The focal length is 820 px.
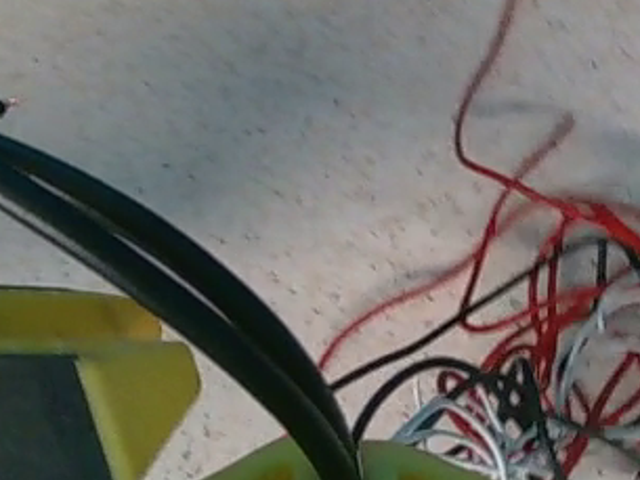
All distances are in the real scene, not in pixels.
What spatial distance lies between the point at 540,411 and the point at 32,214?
0.926 feet

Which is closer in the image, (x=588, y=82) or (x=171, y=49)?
(x=588, y=82)

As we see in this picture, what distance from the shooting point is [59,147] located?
0.482 m

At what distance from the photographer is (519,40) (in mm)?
370

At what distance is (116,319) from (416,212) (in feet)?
0.480

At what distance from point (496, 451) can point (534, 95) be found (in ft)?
0.505

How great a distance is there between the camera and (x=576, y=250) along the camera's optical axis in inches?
13.32

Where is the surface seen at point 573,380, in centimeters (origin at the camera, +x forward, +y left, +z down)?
(32.8, -10.1, 5.5)

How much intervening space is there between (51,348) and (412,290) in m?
0.199

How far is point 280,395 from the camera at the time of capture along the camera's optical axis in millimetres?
72

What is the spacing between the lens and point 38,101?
500mm

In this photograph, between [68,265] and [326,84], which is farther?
[68,265]

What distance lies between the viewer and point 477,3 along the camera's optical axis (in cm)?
38.4

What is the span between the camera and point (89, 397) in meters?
0.189

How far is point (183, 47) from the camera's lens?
459mm

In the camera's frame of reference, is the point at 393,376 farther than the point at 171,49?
No

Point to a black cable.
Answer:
(118, 221)

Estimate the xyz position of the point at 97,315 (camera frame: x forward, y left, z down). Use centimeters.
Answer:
(29.0, 7.7, 2.6)
